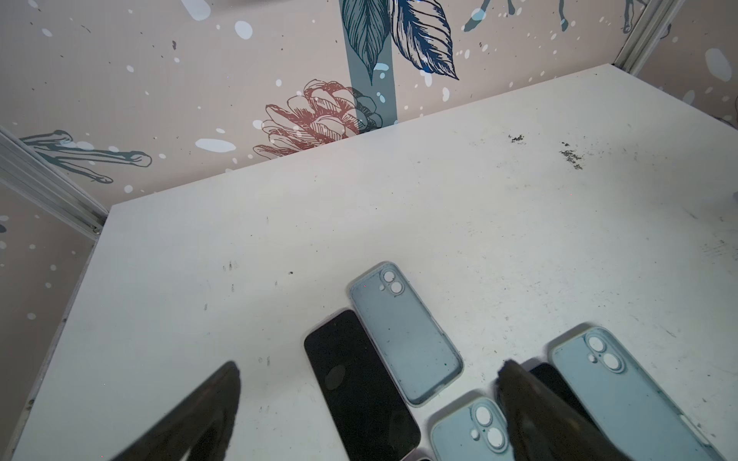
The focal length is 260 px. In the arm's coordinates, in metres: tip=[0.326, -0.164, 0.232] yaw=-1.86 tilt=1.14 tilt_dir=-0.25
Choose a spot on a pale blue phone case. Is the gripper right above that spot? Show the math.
Pale blue phone case: at (636, 415)
Where the gripper would land: (384, 421)
Error right in the picture ≈ 0.242 m
Error up in the picture ≈ 0.000 m
Picture right, in the arm's axes = (cos(yaw), sin(yaw)) = (cos(-1.86), sin(-1.86)) = (-0.285, -0.958)
Picture up, in the arm's axes = (-sin(yaw), cos(yaw)) = (0.958, -0.285)
Move = error right · picture right + error up · picture up = 0.242 · (-0.285, -0.958) + 0.000 · (0.958, -0.285) = (-0.069, -0.232) m
Target = tip + move = (0.326, -0.164) + (-0.069, -0.232) = (0.257, -0.396) m
Length of the move = √((-0.069)² + (-0.232)²) = 0.242 m
Lined up (within 0.02 m)? 0.242 ≥ 0.02, so no
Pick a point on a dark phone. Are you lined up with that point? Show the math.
Dark phone: at (544, 372)
Where the gripper would land: (384, 421)
Error right in the picture ≈ 0.168 m
Error up in the picture ≈ 0.035 m
Picture right, in the arm's axes = (cos(yaw), sin(yaw)) = (cos(-1.86), sin(-1.86)) = (-0.285, -0.958)
Picture up, in the arm's axes = (-sin(yaw), cos(yaw)) = (0.958, -0.285)
Move = error right · picture right + error up · picture up = 0.168 · (-0.285, -0.958) + 0.035 · (0.958, -0.285) = (-0.014, -0.171) m
Target = tip + move = (0.326, -0.164) + (-0.014, -0.171) = (0.312, -0.335) m
Length of the move = √((-0.014)² + (-0.171)²) = 0.172 m
Lined up (within 0.02 m)? 0.172 ≥ 0.02, so no
